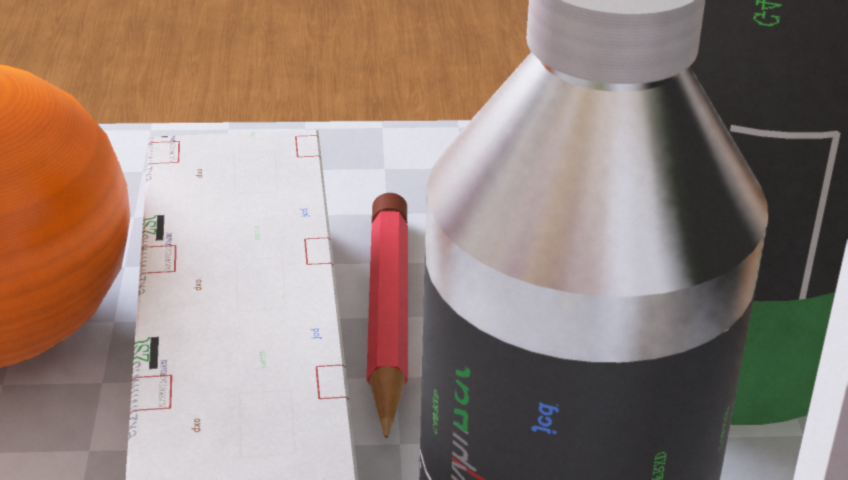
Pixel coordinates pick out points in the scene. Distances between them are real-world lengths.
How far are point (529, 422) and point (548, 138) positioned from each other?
0.177 ft

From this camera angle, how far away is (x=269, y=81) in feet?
6.09

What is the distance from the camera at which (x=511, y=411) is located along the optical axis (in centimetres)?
27.3

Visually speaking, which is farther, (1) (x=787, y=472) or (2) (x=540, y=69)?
(1) (x=787, y=472)

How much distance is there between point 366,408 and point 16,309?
9.1 centimetres

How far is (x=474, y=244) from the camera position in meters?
0.26

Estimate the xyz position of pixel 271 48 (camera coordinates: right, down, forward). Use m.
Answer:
(-0.199, -0.249, 1.928)

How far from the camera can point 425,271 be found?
28.5 centimetres

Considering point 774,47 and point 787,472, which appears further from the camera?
point 787,472

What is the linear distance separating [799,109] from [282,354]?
12.9 centimetres

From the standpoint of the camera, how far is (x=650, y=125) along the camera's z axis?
252 millimetres

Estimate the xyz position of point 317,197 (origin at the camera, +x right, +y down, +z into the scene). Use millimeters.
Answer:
(-29, -11, 397)

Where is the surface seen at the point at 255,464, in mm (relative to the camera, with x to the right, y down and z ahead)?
(-36, 47, 313)

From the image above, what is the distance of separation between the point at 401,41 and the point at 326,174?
59.02 inches

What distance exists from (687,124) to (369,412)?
151 mm

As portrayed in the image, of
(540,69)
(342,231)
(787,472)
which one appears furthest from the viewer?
(342,231)

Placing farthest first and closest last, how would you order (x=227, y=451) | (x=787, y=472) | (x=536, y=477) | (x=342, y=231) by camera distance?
1. (x=342, y=231)
2. (x=787, y=472)
3. (x=227, y=451)
4. (x=536, y=477)

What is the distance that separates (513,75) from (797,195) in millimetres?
100

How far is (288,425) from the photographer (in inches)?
12.71

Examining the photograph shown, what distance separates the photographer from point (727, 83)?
1.067 ft

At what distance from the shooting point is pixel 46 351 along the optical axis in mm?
397

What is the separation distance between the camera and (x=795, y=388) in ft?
1.23

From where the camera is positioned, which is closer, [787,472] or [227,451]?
[227,451]
